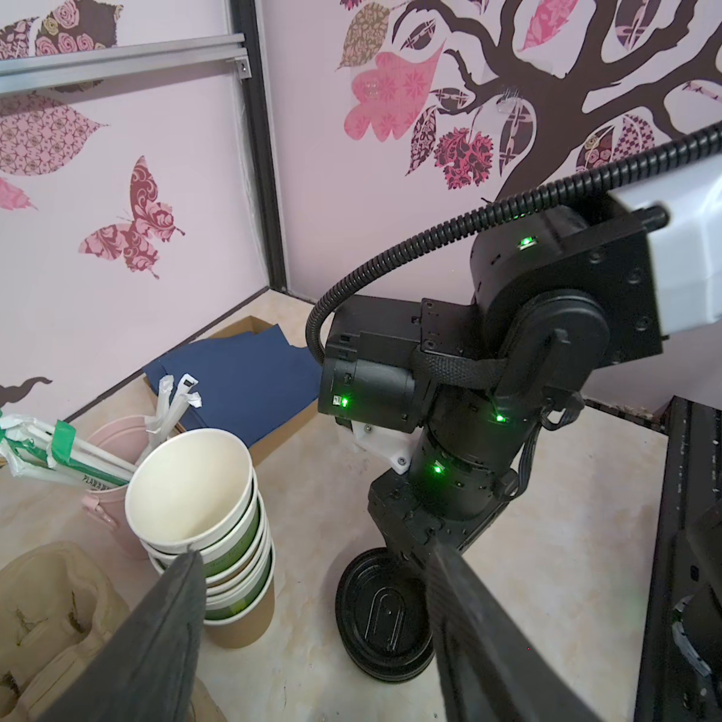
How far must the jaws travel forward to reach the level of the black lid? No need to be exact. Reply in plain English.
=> Approximately 6in.
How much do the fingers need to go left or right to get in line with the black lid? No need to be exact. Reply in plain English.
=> It comes to 3in right.
